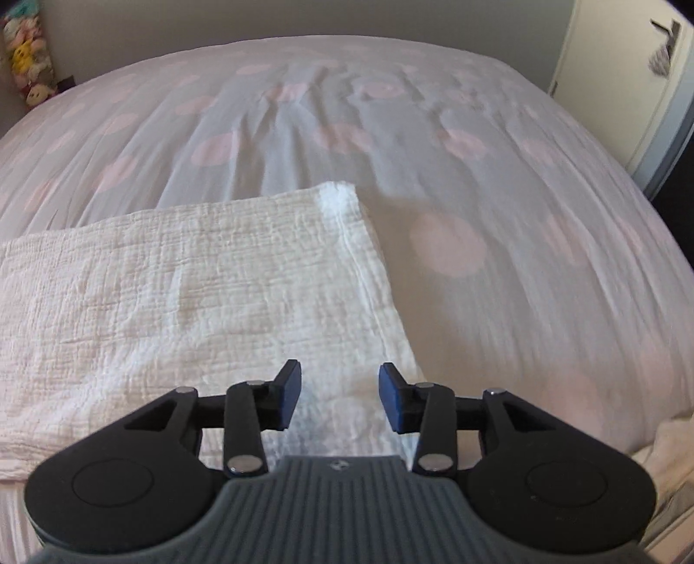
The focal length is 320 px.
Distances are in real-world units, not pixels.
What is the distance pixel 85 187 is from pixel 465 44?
1875mm

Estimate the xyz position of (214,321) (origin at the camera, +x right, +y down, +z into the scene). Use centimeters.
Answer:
(-9.3, 2.1, 22.1)

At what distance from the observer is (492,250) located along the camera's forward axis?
272 millimetres

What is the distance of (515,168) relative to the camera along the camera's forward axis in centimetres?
35.4

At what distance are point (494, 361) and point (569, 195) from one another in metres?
0.28

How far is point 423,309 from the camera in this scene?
0.775ft

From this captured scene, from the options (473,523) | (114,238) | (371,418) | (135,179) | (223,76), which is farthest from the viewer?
(223,76)

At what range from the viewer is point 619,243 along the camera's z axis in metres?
0.30

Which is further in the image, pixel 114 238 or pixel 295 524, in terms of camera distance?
pixel 114 238

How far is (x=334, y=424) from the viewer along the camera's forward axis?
18.8 centimetres

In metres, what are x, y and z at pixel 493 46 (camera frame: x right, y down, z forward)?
(0.846, -1.390, 1.290)

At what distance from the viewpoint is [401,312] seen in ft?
0.77

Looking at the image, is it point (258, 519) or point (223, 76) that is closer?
point (258, 519)

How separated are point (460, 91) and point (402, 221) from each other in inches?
16.36

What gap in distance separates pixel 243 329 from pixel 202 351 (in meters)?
0.03

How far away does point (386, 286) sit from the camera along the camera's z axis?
245 mm

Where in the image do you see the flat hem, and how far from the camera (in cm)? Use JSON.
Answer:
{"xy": [371, 277], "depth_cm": 24.7}

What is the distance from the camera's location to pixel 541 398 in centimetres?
19.9
